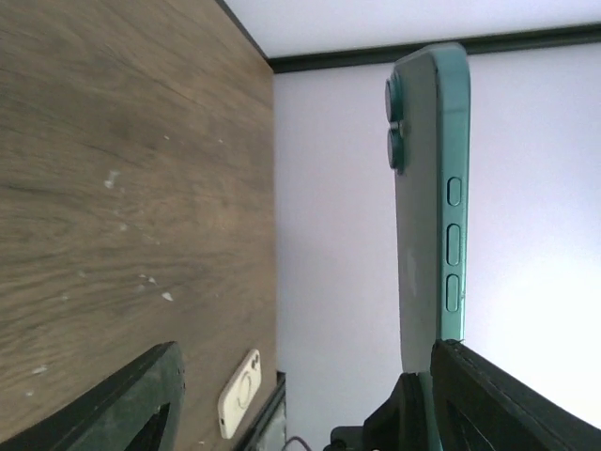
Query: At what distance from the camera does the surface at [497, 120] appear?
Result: 30 in
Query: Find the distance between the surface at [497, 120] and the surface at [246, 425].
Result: 31 in
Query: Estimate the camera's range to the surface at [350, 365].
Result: 33 in
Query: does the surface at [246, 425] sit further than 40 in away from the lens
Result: No
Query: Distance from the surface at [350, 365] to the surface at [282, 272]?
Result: 11 in
